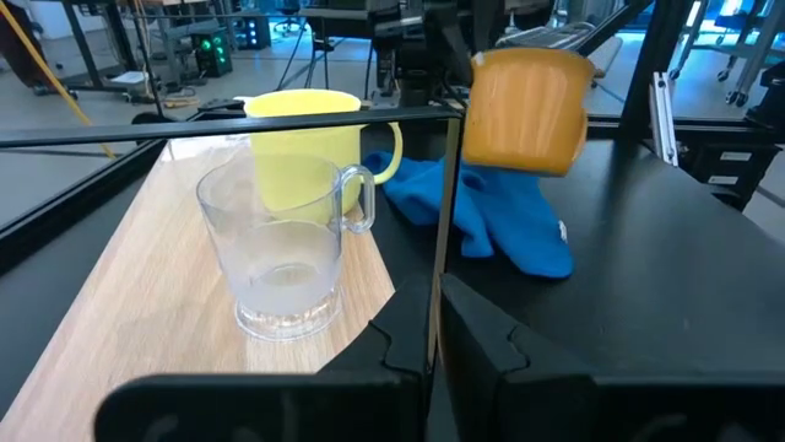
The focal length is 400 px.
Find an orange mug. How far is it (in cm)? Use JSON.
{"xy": [524, 130], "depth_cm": 31.1}
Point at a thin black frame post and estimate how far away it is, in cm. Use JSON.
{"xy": [658, 38], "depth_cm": 59.5}
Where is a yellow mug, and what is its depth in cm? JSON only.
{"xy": [331, 143], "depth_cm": 28.8}
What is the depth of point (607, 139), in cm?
64.2
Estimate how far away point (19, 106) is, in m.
3.518
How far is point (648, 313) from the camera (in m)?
0.306
